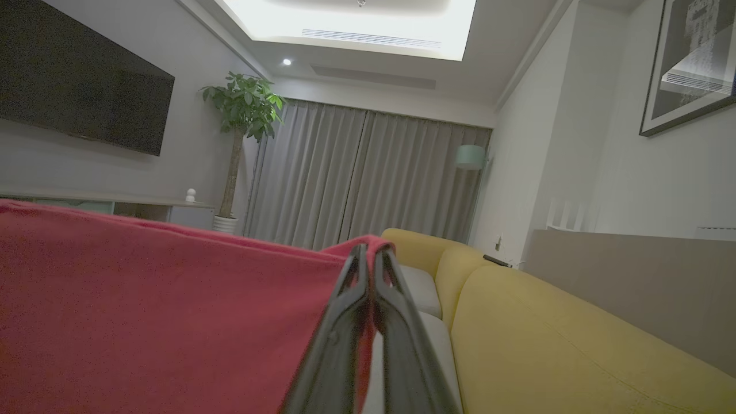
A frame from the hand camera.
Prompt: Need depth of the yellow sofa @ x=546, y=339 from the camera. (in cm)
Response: 54.1 centimetres

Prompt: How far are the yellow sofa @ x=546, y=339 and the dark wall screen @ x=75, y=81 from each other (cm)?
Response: 276.3 centimetres

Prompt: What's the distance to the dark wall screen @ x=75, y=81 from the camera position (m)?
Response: 1.701 metres

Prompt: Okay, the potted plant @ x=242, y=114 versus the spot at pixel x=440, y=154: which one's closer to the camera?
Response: the potted plant @ x=242, y=114

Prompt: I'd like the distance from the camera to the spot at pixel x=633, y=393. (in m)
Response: 0.337 metres

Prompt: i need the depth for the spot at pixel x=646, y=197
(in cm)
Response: 108.5 centimetres

